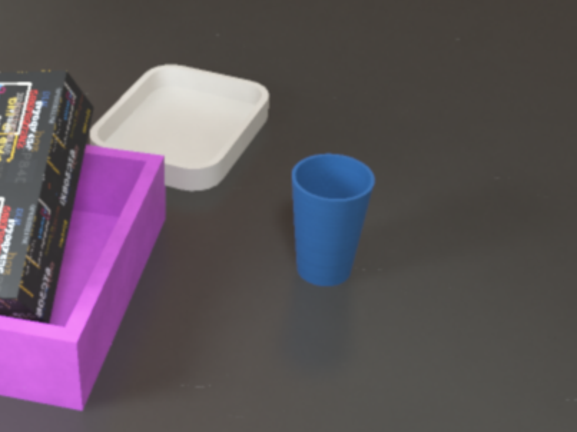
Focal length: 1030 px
**Question:** The cup located at <330, 219>: more than 2000 millimetres from the lens or not? (yes/no)
**Answer:** No.

**Question:** Do you think the tray located at <186, 122> or pixel <68, 89> is closer to the camera? Use a full sentence.
**Answer:** The tray located at <186, 122> and pixel <68, 89> differ in depth, and the closer of them is pixel <68, 89>.

**Question:** Roughly how far is the cup located at <330, 219> from the tray located at <186, 122> in the actual scene? Use a full sentence.
**Answer:** The segment joining the cup located at <330, 219> and the tray located at <186, 122> has a length of 320 millimetres.

**Question:** When you look at this photo, can you tell me which of the two, pixel <33, 375> or pixel <226, 115>, is positioned farther away from the camera that took it? Use a full sentence.
**Answer:** As for pixel <33, 375> and pixel <226, 115>, the farther away is pixel <226, 115>.

